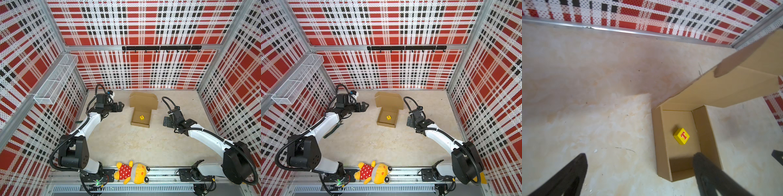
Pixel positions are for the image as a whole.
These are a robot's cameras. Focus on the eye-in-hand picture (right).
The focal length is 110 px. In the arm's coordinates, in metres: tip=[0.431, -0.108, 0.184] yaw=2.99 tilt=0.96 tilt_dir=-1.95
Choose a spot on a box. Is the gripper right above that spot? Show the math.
Box: pixel (661, 144)
Going straight down, the gripper lands at: (614, 157)
Gap right in the picture: about 0.099 m
Gap up in the picture: about 0.024 m
Picture right, in the arm's axes = (cos(yaw), sin(yaw)) = (cos(2.99), sin(2.99)) = (-0.989, 0.151)
Picture up, in the arm's axes = (-sin(yaw), cos(yaw)) = (-0.151, -0.989)
Move = gap right * picture right + gap up * picture up = 0.099 * (-0.989, 0.151) + 0.024 * (-0.151, -0.989) = (-0.102, -0.009) m
Target = tip + move = (0.431, -0.108) + (-0.102, -0.009) = (0.329, -0.117) m
Distance to move = sqrt((-0.102)^2 + (-0.009)^2) = 0.102 m
Lined up (within 0.02 m)? 0.102 >= 0.02, so no
